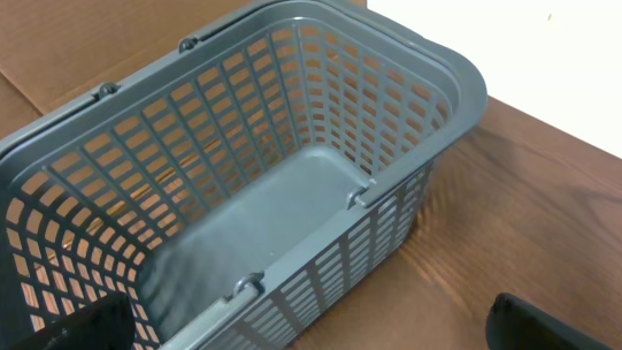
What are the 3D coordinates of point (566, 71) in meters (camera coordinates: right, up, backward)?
(0.376, 0.152, -0.552)

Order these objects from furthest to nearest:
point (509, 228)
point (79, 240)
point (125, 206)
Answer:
point (509, 228) > point (125, 206) > point (79, 240)

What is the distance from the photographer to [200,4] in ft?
1.865

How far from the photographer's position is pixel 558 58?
54.8cm

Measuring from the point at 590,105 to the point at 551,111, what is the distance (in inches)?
2.36

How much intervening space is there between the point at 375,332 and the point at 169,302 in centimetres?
28.4

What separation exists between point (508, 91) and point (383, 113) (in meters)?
0.331

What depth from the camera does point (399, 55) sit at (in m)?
0.374

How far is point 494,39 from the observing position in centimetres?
61.2

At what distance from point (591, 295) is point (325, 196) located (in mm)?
367

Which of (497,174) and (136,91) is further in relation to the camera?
(497,174)

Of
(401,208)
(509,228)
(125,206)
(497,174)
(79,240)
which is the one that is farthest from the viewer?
(497,174)

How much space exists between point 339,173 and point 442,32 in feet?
1.084

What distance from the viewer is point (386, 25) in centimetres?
37.9

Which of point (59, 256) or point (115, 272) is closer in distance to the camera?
point (59, 256)

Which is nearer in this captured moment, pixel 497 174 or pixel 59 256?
pixel 59 256

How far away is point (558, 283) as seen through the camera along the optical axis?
473mm

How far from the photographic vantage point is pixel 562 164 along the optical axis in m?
0.574

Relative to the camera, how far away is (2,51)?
1.462 feet

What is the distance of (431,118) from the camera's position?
37.8 cm

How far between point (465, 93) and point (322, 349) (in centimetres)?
34.6

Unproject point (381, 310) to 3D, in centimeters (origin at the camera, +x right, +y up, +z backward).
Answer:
(9.1, -17.7, -48.5)

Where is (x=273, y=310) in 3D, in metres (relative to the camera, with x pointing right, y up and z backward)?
(-0.032, -0.113, -0.310)
